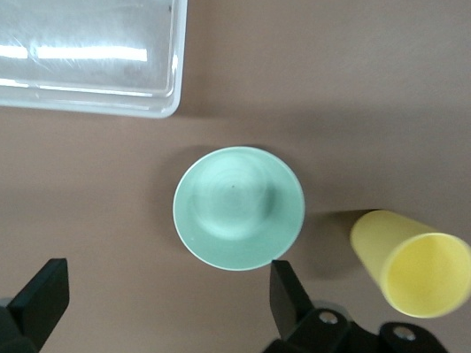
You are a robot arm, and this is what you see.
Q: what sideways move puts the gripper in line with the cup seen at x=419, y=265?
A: right 23.0 cm
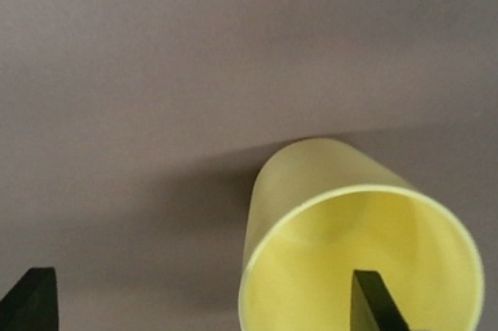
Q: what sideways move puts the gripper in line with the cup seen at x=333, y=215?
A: right 5.4 cm
